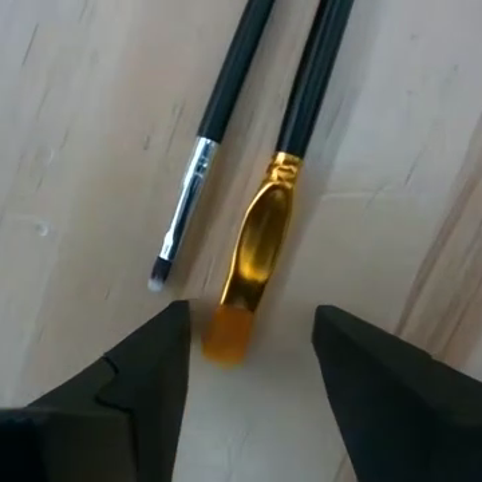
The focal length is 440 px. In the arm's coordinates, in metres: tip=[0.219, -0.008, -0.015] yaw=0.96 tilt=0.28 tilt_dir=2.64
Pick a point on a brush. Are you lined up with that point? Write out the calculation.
Brush: at (263, 225)
Where the gripper would land: (255, 320)
Gap right in the image ≈ 0.000 m
Gap up in the image ≈ 0.024 m
Image right, in the arm's axes = (cos(yaw), sin(yaw)) = (cos(0.96), sin(0.96)) = (0.574, 0.819)
Image up, in the arm's axes = (-sin(yaw), cos(yaw)) = (-0.819, 0.574)
Move = gap right * image right + gap up * image up = 0.000 * (0.574, 0.819) + 0.024 * (-0.819, 0.574) = (-0.020, 0.014) m
Target = tip + move = (0.219, -0.008) + (-0.020, 0.014) = (0.199, 0.006) m
Distance to move = sqrt((-0.020)^2 + 0.014^2) = 0.024 m
Lined up (within 0.02 m)? 0.024 >= 0.02, so no
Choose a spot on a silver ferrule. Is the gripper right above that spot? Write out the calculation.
Silver ferrule: at (206, 146)
Where the gripper would land: (255, 320)
Gap right in the image ≈ -0.011 m
Gap up in the image ≈ 0.041 m
Image right, in the arm's axes = (cos(yaw), sin(yaw)) = (cos(0.96), sin(0.96)) = (0.574, 0.819)
Image up, in the arm's axes = (-sin(yaw), cos(yaw)) = (-0.819, 0.574)
Move = gap right * image right + gap up * image up = -0.011 * (0.574, 0.819) + 0.041 * (-0.819, 0.574) = (-0.040, 0.015) m
Target = tip + move = (0.219, -0.008) + (-0.040, 0.015) = (0.179, 0.007) m
Distance to move = sqrt((-0.040)^2 + 0.015^2) = 0.043 m
Lined up (within 0.02 m)? 0.043 >= 0.02, so no
